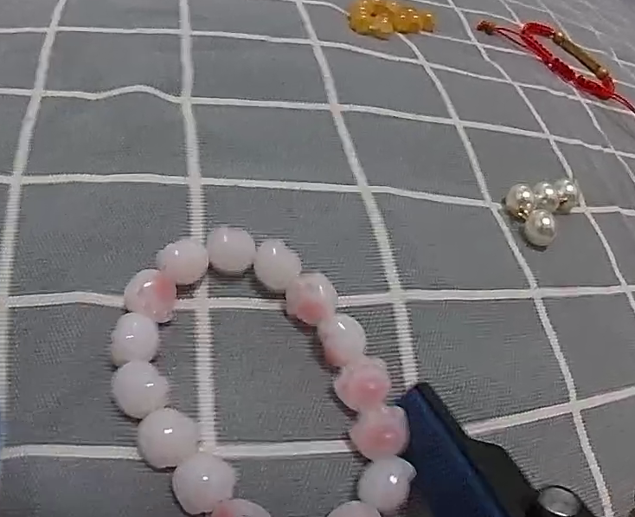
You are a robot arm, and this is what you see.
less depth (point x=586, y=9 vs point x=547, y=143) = point x=547, y=143
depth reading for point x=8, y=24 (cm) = 16
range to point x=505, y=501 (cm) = 8
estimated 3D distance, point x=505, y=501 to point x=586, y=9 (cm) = 45
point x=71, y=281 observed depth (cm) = 12
